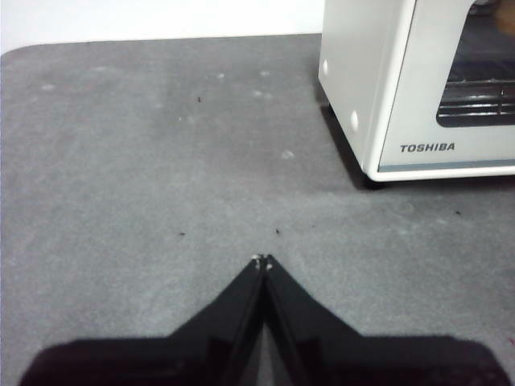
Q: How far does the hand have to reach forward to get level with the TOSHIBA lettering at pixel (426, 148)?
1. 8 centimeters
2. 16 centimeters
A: 2
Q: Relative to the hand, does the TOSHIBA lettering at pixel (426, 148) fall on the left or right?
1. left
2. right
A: 2
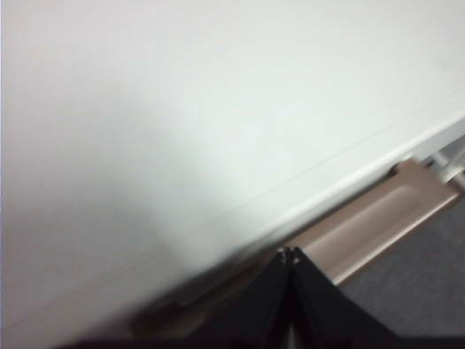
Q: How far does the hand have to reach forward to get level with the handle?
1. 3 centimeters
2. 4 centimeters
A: 2
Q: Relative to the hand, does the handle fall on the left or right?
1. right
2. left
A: 1
